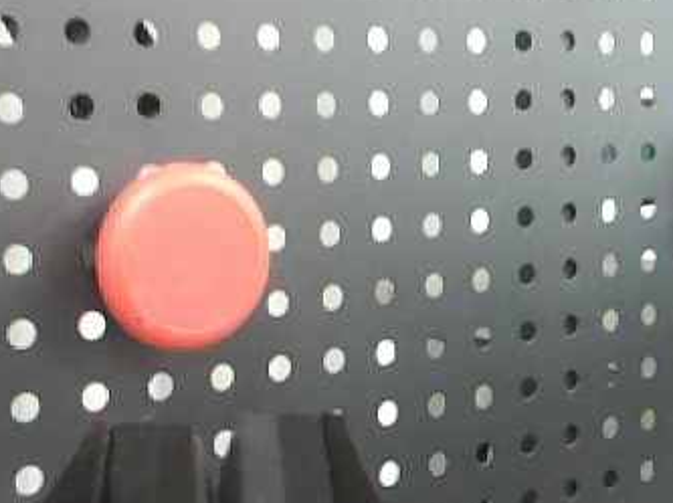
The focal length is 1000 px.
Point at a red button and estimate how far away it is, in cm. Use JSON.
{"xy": [184, 235], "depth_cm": 21.2}
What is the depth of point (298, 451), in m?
0.102
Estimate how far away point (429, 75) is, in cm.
25.9
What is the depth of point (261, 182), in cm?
24.0
